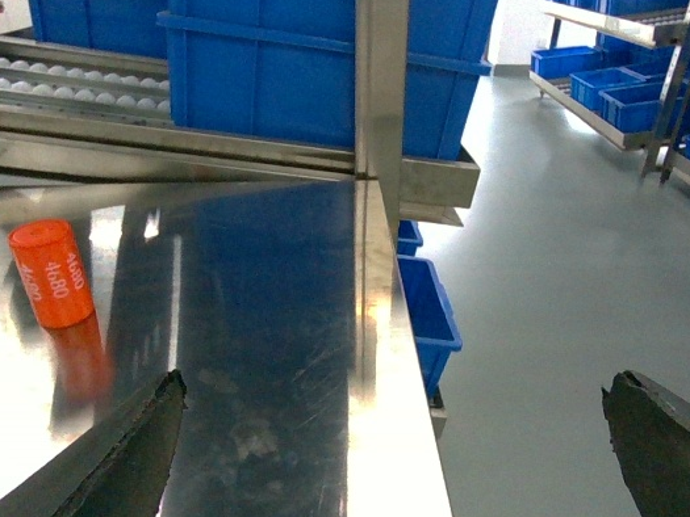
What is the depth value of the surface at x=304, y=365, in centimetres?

around 41.5 cm

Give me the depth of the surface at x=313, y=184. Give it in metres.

around 0.747 m

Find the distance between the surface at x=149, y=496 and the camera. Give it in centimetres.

around 8.9 cm

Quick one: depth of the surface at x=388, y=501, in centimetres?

around 30.8 cm

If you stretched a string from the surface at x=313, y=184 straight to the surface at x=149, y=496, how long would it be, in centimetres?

around 67.4 cm

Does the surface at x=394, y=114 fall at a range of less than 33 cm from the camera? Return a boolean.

false

